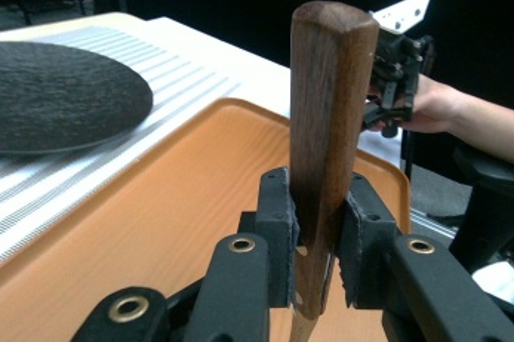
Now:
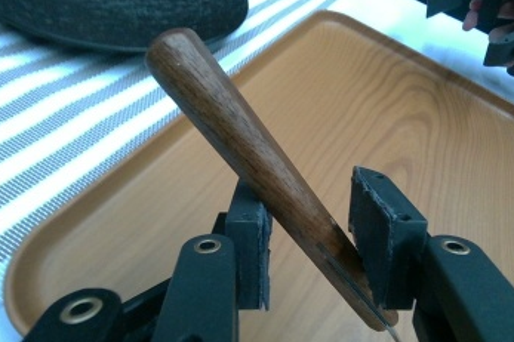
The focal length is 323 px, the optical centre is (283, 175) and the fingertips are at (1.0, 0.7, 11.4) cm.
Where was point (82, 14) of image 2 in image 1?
[0, 123]
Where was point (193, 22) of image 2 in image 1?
[103, 121]
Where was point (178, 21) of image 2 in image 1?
[90, 120]
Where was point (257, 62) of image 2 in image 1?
[160, 148]
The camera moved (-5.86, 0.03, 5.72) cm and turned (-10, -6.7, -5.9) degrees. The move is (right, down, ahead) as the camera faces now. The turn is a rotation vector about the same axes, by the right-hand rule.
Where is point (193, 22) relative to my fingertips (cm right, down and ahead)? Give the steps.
Match in image 1: (103, 121)
Lens distortion: small
Without the rotation = (103, 121) rotated by (10, 6.7, 5.9) degrees = (151, 49)
Shift in x = 151 - 193 = -42 px
Pixels from centre = 151 - 283 = -132 px
Depth = (focal length * move right - pixels from centre * move ahead) / shift = (323 * (-5.86) - (-132) * 5.72) / (-42) = (-1892.78 - (-755.04)) / (-42) = -1137.74 / (-42) = 27.1 cm
Right of the camera = (x - centre x) * depth / focal length = (193 - 283) * 27.1 / 323 = -7.6 cm
Down from the camera = (y - centre y) * depth / focal length = (22 - 175) * 27.1 / 323 = -12.8 cm
Offset = (right, down, depth) - fingertips = (-7.6, -12.8, 27.1) - (1.0, 0.7, 11.4) = (-8.6, -13.5, 15.7) cm
Between the fingers? no
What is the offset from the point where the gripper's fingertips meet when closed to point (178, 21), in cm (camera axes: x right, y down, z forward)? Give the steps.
Match in image 1: (90, 120)
Lens distortion: small
Without the rotation = (90, 120) rotated by (10, 6.7, 5.9) degrees = (139, 47)
Shift in x = 139 - 178 = -39 px
Pixels from centre = 139 - 283 = -144 px
Depth = (focal length * move right - pixels from centre * move ahead) / shift = (323 * (-5.86) - (-144) * 5.72) / (-39) = (-1892.78 - (-823.68)) / (-39) = -1069.1 / (-39) = 27.4 cm
Right of the camera ~ -9.0 cm
Down from the camera ~ -13.2 cm
Offset = (right, down, depth) - fingertips = (-9.0, -13.2, 27.4) - (1.0, 0.7, 11.4) = (-10.0, -13.9, 16.0) cm
Between the fingers? no
